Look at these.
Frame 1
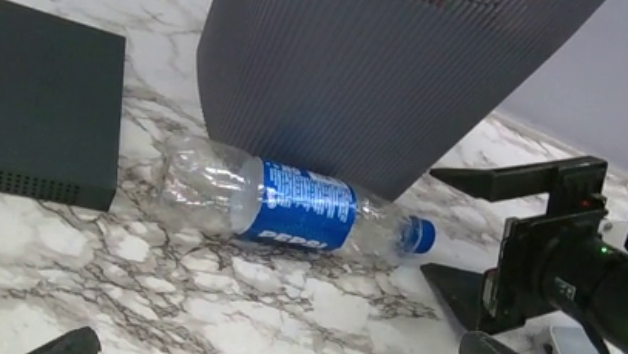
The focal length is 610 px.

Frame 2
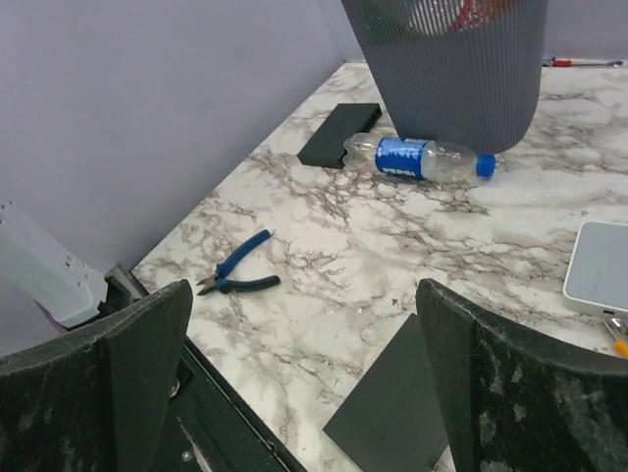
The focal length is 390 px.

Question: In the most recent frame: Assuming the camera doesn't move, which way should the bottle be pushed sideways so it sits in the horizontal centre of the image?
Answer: left

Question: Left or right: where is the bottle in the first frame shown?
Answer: left

